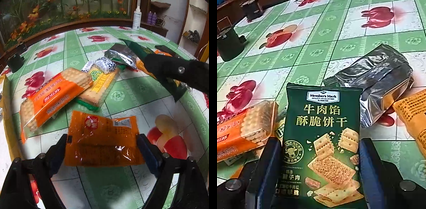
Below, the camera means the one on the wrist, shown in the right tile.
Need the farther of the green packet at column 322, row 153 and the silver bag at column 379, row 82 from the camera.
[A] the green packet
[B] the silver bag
B
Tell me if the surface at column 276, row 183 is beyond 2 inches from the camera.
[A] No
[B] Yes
B
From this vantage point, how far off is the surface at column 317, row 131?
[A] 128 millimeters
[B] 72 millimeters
A
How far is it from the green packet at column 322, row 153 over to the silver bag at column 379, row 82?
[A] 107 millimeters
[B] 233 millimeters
A
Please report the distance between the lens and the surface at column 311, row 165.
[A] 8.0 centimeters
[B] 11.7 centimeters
B
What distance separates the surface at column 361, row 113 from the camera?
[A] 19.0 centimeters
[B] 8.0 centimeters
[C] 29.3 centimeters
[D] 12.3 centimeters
A
